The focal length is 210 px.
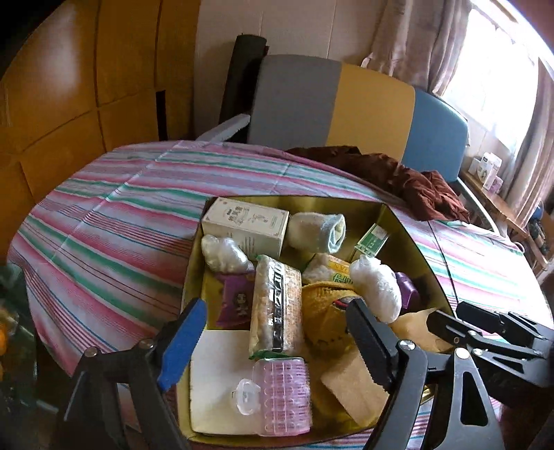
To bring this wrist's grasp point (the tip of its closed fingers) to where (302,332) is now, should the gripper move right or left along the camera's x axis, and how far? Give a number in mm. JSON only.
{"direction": "right", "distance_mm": 25}

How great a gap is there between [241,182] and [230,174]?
0.144 feet

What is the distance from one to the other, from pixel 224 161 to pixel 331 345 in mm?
442

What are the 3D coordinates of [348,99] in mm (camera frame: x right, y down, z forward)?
(323, -638, 752)

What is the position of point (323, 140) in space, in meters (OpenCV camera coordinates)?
(0.217, -0.469, 0.879)

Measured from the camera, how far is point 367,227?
327 millimetres

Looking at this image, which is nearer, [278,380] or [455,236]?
[278,380]

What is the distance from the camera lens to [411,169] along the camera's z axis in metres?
0.404

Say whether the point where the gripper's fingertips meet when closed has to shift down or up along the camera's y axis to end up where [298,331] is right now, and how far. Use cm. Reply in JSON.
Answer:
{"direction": "down", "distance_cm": 4.4}

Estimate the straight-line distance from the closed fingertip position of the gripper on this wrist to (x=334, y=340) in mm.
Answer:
77

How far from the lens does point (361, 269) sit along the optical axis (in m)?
0.203

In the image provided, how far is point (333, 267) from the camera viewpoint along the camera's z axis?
0.245 m

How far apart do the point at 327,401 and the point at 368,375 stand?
59mm

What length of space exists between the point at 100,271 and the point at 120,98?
83.7cm

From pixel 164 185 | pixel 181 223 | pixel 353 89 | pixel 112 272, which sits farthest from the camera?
pixel 353 89

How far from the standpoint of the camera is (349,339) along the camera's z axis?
0.517 ft

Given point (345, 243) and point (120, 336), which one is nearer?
point (120, 336)

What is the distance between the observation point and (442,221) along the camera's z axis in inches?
15.98

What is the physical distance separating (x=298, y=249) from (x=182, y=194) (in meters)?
0.234

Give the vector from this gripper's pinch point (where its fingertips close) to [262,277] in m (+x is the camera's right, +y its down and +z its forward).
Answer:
(-0.012, -0.003, 0.066)

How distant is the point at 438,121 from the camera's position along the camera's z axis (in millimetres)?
680

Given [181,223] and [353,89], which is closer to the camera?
[181,223]

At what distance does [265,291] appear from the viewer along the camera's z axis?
7.29 inches

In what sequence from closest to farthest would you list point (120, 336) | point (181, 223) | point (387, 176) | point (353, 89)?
1. point (120, 336)
2. point (181, 223)
3. point (387, 176)
4. point (353, 89)

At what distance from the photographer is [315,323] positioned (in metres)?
0.180

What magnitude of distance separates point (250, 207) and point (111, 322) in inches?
8.83

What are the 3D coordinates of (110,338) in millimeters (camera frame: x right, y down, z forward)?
(-182, 105, 164)
